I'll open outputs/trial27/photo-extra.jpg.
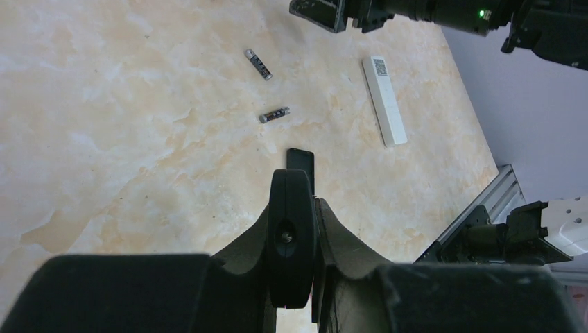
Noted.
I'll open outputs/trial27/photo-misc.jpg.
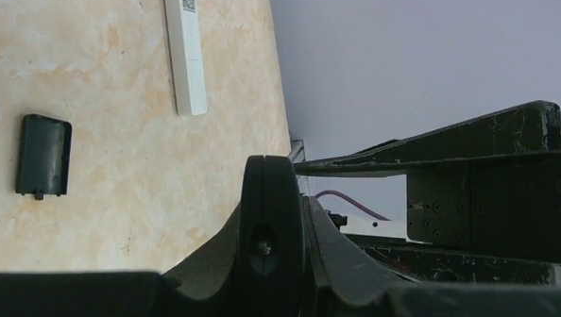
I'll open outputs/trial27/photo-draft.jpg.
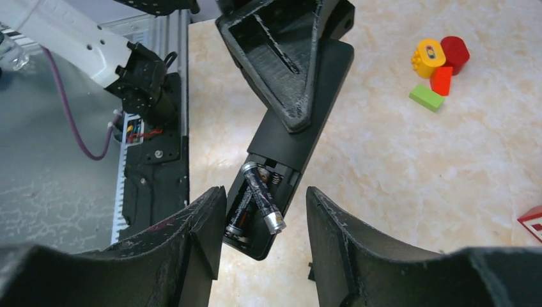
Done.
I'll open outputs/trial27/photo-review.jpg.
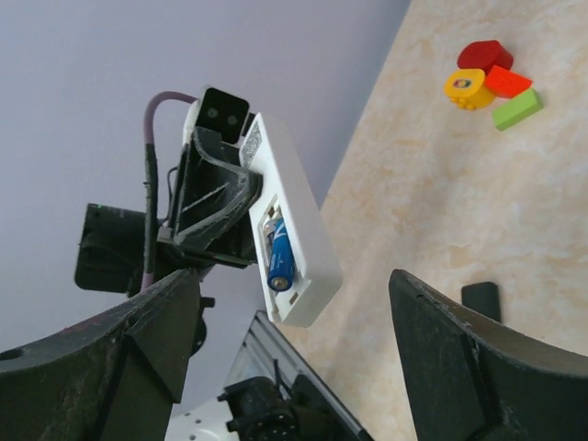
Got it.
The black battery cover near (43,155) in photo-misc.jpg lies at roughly 0.29 meters from the camera.
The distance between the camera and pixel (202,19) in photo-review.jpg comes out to 0.64 meters.
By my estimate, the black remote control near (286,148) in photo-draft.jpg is 0.17 meters from the camera.
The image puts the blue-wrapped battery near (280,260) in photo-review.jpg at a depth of 0.17 meters.
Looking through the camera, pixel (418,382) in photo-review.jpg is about 0.11 meters away.
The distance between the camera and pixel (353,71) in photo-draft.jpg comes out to 0.52 meters.
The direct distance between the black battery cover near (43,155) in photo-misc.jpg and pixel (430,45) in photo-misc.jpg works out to 0.66 meters.
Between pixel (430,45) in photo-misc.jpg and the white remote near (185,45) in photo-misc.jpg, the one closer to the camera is the white remote near (185,45) in photo-misc.jpg.
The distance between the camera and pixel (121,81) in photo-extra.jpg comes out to 0.28 meters.
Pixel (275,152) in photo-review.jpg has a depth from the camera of 0.22 meters.
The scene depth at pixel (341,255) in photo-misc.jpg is 0.10 meters.
